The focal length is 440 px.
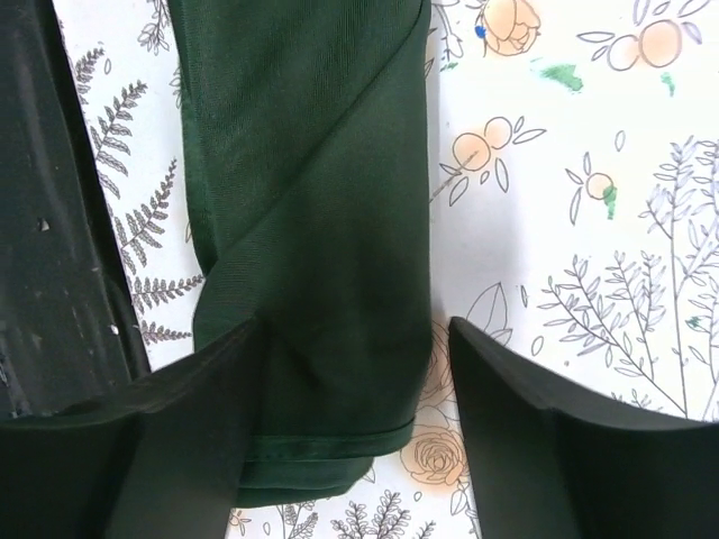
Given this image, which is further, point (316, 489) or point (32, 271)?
point (32, 271)

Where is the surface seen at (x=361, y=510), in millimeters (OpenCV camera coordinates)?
(1, 99, 184)

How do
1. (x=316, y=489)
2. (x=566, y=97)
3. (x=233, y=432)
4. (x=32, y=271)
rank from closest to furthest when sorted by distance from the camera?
(x=233, y=432)
(x=566, y=97)
(x=316, y=489)
(x=32, y=271)

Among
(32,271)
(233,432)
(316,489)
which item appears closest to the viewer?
(233,432)

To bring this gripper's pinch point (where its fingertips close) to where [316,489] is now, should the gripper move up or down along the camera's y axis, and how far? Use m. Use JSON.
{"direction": "down", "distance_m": 0.059}

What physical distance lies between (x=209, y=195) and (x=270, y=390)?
0.069 m

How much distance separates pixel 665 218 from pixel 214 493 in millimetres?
153

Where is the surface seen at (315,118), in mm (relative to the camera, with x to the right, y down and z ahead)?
(-14, -47, 134)

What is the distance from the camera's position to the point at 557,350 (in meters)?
0.154

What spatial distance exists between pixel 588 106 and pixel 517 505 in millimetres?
116

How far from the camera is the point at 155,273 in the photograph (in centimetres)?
17.5

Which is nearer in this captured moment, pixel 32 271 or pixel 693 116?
pixel 693 116

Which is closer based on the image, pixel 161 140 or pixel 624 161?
pixel 624 161

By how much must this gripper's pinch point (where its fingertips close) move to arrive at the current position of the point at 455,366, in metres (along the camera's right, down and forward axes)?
(0.033, 0.011, -0.005)

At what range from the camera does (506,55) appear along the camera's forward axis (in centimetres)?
13.6

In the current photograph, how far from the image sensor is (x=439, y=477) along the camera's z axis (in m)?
0.174

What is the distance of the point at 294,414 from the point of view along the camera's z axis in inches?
5.96

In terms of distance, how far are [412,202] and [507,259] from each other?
0.040 m

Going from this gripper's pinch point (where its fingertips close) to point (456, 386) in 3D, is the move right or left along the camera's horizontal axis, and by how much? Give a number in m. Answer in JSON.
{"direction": "right", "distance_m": 0.033}

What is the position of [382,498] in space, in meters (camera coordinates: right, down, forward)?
(0.009, 0.092, 0.181)

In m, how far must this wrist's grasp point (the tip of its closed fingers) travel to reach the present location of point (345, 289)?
0.016

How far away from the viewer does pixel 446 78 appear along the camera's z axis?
141 mm

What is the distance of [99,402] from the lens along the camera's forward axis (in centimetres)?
8.2

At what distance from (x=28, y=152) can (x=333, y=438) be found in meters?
0.163

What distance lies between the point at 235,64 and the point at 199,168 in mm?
41

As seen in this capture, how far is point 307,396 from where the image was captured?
0.151 m

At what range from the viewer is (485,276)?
0.502 ft
